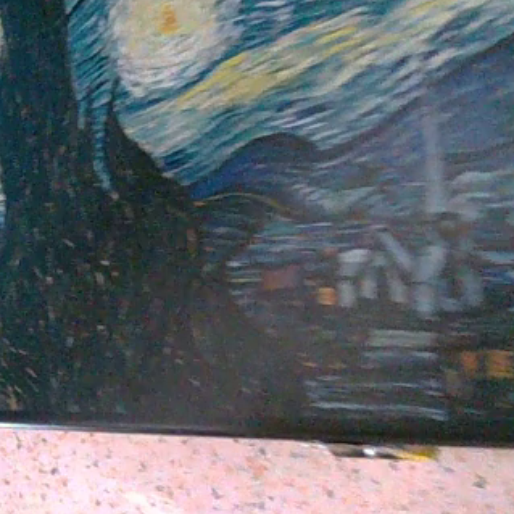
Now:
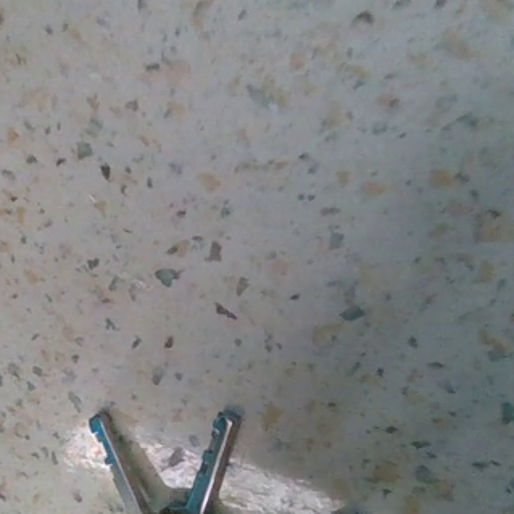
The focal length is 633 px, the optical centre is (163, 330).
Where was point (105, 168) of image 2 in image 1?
out of view
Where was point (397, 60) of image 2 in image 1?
out of view
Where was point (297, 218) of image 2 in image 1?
out of view
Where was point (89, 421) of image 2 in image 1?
out of view
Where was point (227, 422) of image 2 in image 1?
out of view
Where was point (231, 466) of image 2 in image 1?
out of view
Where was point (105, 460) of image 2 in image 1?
out of view
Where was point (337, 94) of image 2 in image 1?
out of view
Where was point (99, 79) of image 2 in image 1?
out of view
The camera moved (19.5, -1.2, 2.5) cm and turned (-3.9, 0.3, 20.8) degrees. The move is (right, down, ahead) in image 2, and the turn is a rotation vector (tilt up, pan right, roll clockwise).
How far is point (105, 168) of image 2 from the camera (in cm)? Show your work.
In image 1: out of view, so can't triangulate
Depth by eye ≈ 11.0 cm
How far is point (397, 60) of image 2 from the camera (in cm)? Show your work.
In image 1: out of view, so can't triangulate
Depth by eye ≈ 8.7 cm
